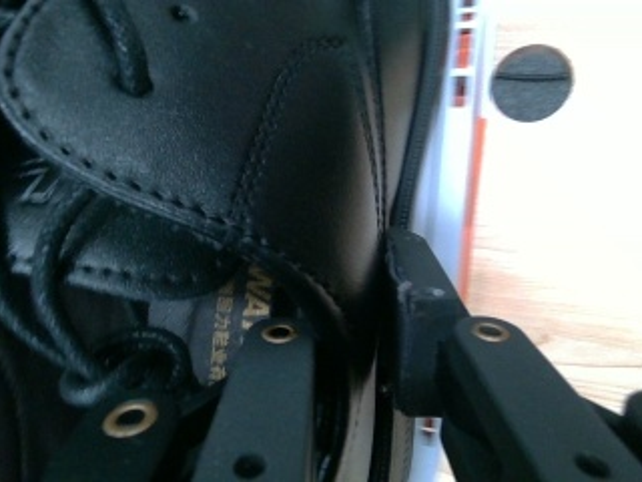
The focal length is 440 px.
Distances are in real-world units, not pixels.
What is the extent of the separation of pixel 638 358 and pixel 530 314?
66 mm

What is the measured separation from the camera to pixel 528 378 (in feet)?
0.21

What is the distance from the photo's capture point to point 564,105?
0.28m

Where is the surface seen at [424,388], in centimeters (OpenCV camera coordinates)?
(1.9, 2.8, 8.2)

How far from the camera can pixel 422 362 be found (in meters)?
0.08

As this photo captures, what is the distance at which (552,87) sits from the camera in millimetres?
278

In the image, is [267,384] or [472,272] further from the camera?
[472,272]

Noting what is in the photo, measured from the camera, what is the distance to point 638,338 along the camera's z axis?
0.871ft

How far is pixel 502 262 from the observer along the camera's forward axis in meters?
0.29

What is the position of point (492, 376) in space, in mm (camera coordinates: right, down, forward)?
(25, 20, 64)

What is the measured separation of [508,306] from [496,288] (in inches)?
0.56

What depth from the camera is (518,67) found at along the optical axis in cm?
28.6

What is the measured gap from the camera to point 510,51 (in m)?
0.29

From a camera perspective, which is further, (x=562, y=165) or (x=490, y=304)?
(x=490, y=304)

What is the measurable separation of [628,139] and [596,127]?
0.02 meters

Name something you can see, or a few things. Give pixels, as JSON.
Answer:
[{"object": "orange strip", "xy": [474, 195]}]

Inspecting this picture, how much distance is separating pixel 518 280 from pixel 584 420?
256 millimetres

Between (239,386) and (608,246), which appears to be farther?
(608,246)
